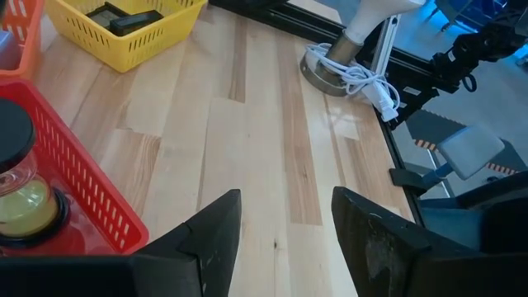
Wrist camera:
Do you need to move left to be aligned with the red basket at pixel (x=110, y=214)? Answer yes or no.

Yes.

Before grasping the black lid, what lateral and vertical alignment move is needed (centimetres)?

left: 12.9, up: 2.2

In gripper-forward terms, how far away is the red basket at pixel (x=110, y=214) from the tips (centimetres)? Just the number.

5.8

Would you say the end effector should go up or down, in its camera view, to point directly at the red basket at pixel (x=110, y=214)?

down

